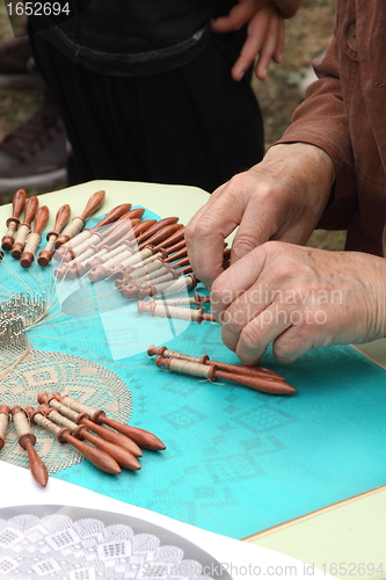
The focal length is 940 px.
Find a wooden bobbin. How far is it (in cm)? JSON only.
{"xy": [227, 376], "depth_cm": 66.9}
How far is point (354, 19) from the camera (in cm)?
74.5
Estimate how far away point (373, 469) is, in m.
0.607
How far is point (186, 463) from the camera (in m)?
0.611
